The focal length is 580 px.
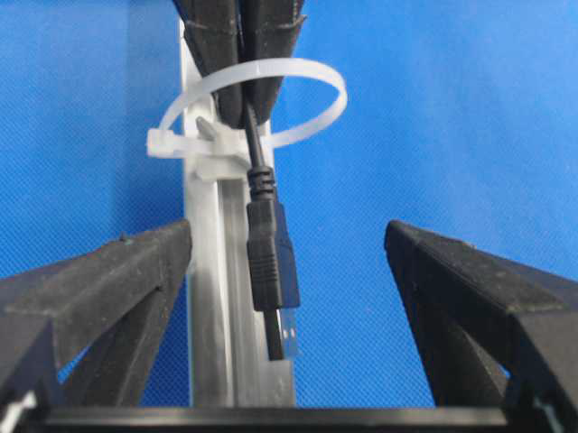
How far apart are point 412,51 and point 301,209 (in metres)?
0.088

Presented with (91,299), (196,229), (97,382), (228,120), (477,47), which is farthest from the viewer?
(477,47)

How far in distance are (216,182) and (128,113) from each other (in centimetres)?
5.8

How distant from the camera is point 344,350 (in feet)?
0.618

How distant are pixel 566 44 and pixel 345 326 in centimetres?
16.2

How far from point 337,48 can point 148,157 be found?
91 millimetres

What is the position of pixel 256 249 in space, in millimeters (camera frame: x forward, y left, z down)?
(137, 5, 9)

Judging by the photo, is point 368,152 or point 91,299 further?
point 368,152

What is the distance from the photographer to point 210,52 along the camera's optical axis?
13.6cm

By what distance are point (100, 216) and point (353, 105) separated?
10.5cm

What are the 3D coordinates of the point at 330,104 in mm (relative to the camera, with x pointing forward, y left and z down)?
(227, -21, -43)

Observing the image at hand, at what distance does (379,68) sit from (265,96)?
102mm

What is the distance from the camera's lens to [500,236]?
20.9 cm

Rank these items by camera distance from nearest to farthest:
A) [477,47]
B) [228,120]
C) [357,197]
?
[228,120] → [357,197] → [477,47]

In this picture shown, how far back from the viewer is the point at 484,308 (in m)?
0.094

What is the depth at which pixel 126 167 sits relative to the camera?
210 mm

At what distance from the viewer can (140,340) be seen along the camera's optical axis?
0.126 metres

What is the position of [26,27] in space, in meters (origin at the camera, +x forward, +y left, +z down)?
(0.231, 0.102, -0.075)

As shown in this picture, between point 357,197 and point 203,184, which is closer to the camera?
point 203,184

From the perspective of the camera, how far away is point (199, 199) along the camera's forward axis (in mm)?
183

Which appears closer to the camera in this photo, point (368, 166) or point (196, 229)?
point (196, 229)

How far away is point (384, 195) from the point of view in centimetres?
21.3

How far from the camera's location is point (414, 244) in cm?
13.1
